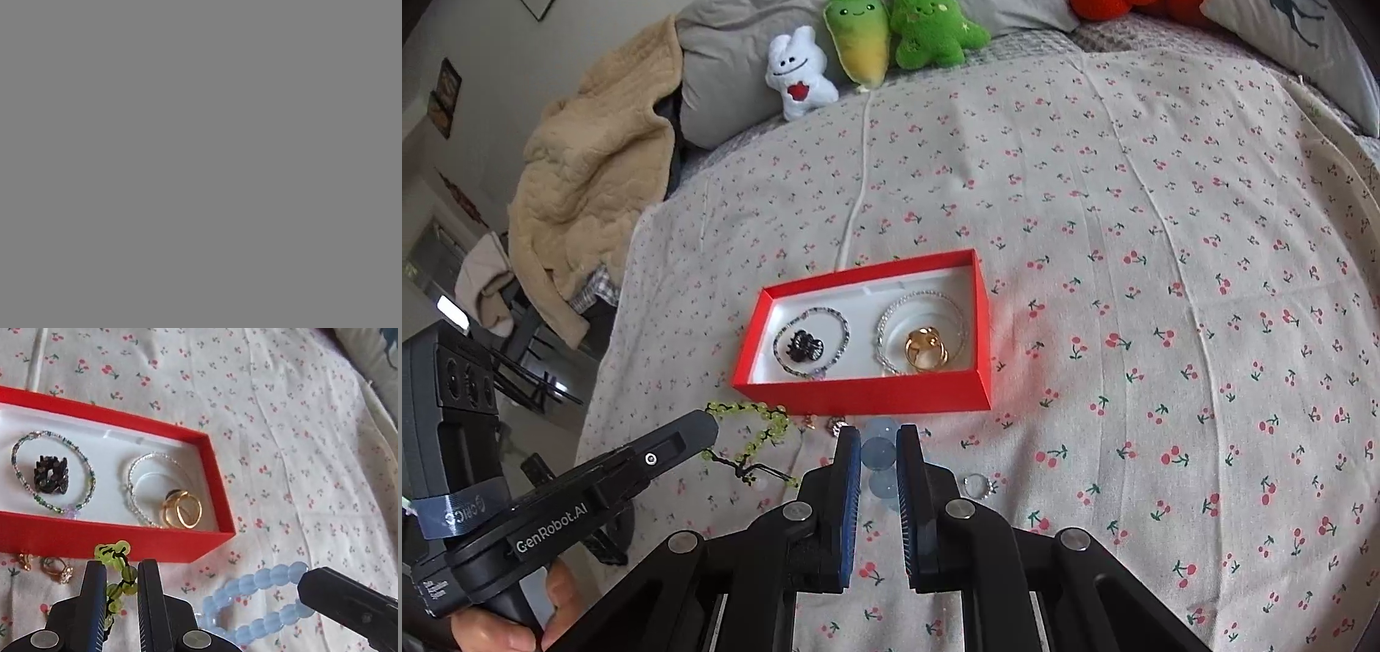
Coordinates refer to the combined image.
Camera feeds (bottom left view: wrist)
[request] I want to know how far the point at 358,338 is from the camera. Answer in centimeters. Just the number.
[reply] 77.2
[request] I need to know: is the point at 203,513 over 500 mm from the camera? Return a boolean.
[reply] false
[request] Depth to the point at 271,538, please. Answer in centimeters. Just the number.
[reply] 35.2
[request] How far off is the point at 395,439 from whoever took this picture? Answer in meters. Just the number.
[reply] 0.605
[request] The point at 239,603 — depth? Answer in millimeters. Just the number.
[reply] 290
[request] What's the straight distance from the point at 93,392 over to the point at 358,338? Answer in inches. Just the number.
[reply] 29.5
